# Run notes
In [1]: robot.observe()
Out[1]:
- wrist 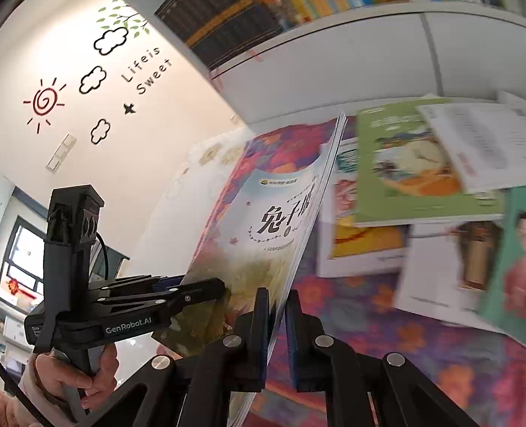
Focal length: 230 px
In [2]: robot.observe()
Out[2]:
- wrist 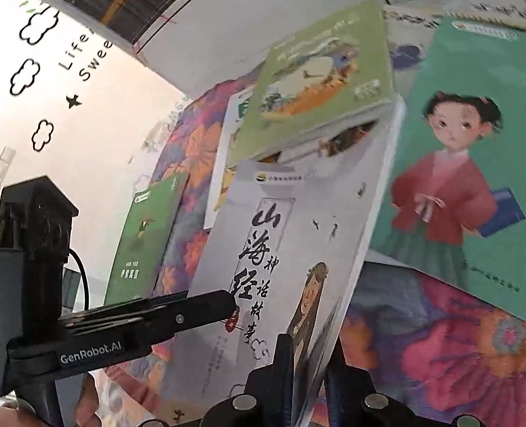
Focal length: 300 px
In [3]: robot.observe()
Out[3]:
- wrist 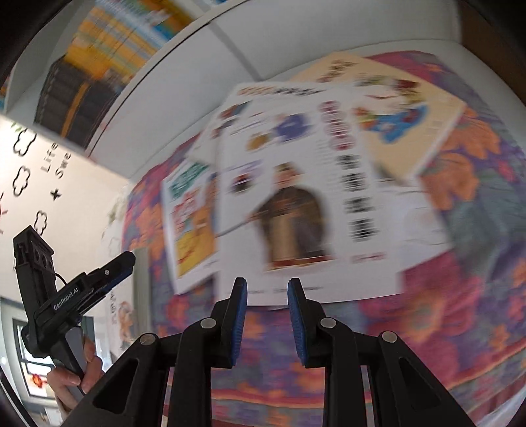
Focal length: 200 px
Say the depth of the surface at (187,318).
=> 0.232 metres
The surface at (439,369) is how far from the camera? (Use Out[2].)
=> 0.121 metres
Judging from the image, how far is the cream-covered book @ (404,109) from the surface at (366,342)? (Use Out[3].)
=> 0.230 metres
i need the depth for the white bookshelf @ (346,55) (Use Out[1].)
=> 0.343 metres
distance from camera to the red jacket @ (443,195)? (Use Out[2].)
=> 0.146 metres
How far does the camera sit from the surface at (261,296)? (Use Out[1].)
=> 0.111 metres
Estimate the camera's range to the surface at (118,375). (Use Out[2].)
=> 0.310 metres
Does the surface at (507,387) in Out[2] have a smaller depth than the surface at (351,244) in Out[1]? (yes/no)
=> Yes
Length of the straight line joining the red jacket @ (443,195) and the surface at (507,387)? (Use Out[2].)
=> 0.112 metres
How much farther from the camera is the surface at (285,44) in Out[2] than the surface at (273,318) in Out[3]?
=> 0.190 metres
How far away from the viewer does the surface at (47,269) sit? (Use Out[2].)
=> 0.146 metres
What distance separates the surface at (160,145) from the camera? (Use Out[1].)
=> 1.511 metres
